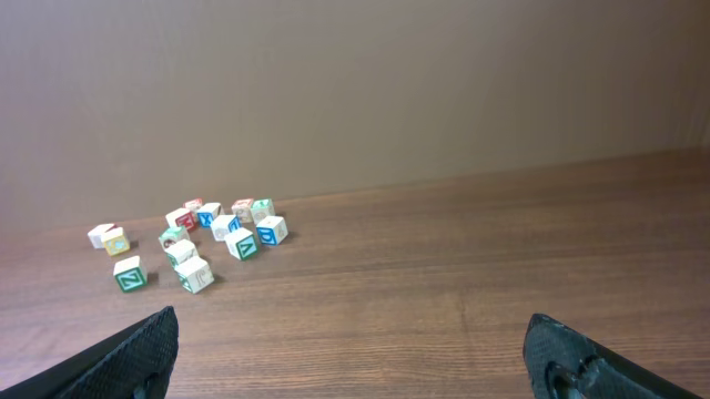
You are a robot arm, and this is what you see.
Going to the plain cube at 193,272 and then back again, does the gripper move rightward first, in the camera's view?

No.

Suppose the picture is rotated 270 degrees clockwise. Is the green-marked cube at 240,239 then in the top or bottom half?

Bottom.

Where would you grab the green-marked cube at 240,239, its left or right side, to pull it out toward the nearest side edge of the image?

Left.

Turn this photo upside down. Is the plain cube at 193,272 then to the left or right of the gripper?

Right.

